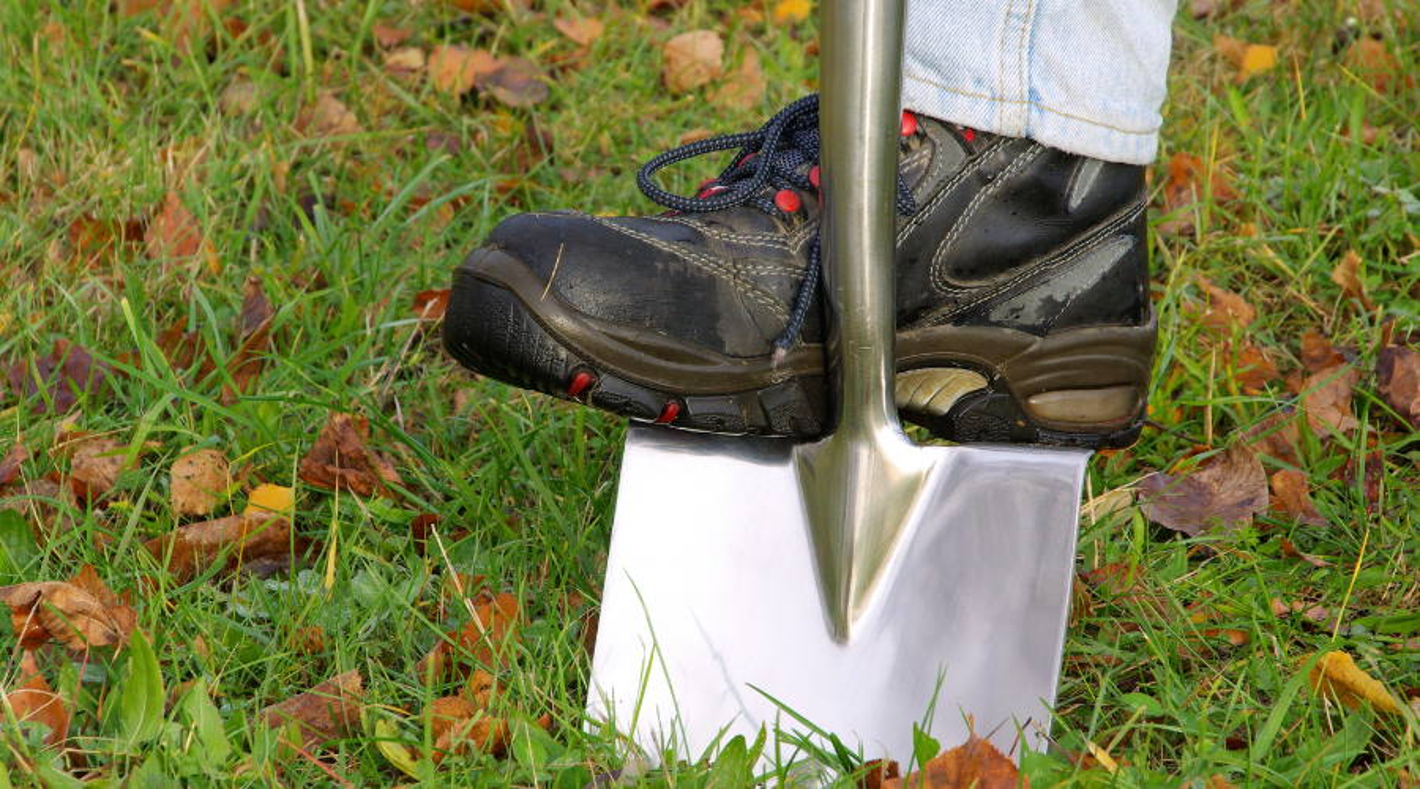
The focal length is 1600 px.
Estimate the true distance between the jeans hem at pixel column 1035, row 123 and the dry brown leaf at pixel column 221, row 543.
390 mm
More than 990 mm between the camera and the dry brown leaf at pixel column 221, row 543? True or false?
False
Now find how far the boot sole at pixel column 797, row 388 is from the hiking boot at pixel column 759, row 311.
37 mm
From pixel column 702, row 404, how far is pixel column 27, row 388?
365 mm
